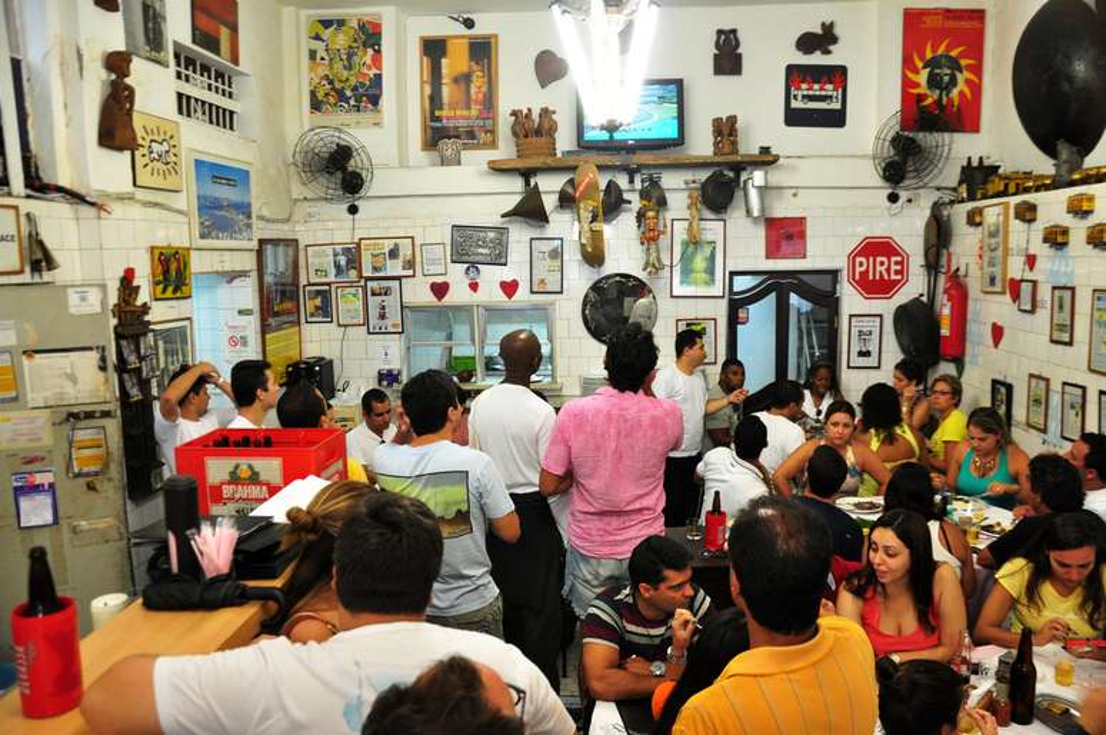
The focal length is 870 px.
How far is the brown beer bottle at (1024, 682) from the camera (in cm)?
302.0
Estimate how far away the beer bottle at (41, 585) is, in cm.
155.9
